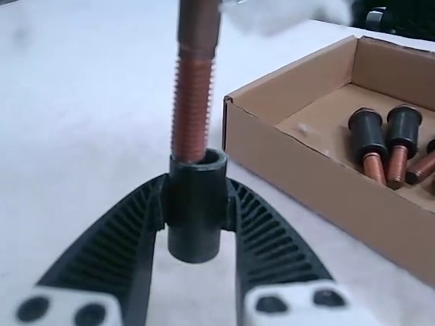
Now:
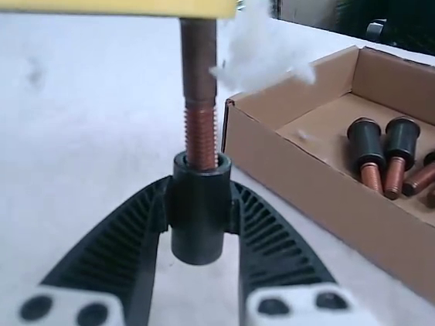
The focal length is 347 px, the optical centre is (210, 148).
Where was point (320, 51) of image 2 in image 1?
[319, 43]
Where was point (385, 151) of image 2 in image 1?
[386, 140]
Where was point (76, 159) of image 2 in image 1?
[77, 162]
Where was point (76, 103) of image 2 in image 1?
[76, 107]
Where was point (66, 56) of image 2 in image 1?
[64, 61]
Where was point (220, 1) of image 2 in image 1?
moved
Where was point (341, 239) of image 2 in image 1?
[344, 230]
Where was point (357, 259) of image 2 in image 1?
[361, 250]
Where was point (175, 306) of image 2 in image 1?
[180, 304]
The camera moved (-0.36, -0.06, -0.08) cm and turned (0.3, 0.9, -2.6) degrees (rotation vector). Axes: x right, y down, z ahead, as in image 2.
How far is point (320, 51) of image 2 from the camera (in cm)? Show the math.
In image 1: (319, 43)
Lens distortion: small
With the camera's turn undone = (319, 43) rotated by (-0.3, -0.9, 2.6) degrees = (317, 50)
Shift in x = 317 − 320 = -3 px, too small to triangulate
Depth by eye ≈ 39.8 cm
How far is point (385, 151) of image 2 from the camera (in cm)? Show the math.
In image 1: (386, 140)
Lens distortion: small
With the camera's turn undone = (386, 140) rotated by (-0.3, -0.9, 2.6) degrees = (379, 150)
Shift in x = 379 − 385 = -6 px, too small to triangulate
Depth by eye ≈ 21.8 cm
